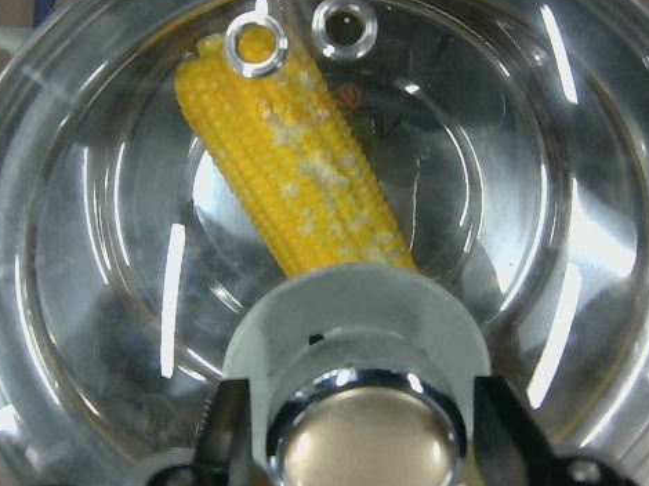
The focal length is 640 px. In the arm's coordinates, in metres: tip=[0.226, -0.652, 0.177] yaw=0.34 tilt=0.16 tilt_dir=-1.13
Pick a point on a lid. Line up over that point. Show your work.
Lid: at (539, 137)
Where the gripper would land: (362, 415)
Error right in the image: about 0.081 m
Error up in the image: about 0.048 m
Image right, in the arm's axes = (cos(yaw), sin(yaw)) = (cos(0.34), sin(0.34)) = (0.943, 0.333)
Image up, in the arm's axes = (-sin(yaw), cos(yaw)) = (-0.333, 0.943)
Move = error right * image right + error up * image up = 0.081 * (0.943, 0.333) + 0.048 * (-0.333, 0.943) = (0.060, 0.072) m
Target = tip + move = (0.226, -0.652) + (0.060, 0.072) = (0.286, -0.580) m
Length of the move = sqrt(0.060^2 + 0.072^2) = 0.094 m
Lined up already (within 0.02 m)? 0.094 >= 0.02, so no
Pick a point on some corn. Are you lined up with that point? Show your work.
Corn: at (278, 138)
Where the gripper would land: (362, 415)
Error right in the image: about -0.023 m
Error up in the image: about 0.056 m
Image right, in the arm's axes = (cos(yaw), sin(yaw)) = (cos(0.34), sin(0.34)) = (0.943, 0.333)
Image up, in the arm's axes = (-sin(yaw), cos(yaw)) = (-0.333, 0.943)
Move = error right * image right + error up * image up = -0.023 * (0.943, 0.333) + 0.056 * (-0.333, 0.943) = (-0.040, 0.045) m
Target = tip + move = (0.226, -0.652) + (-0.040, 0.045) = (0.186, -0.607) m
Length of the move = sqrt((-0.040)^2 + 0.045^2) = 0.060 m
Lined up (within 0.02 m)? 0.060 >= 0.02, so no
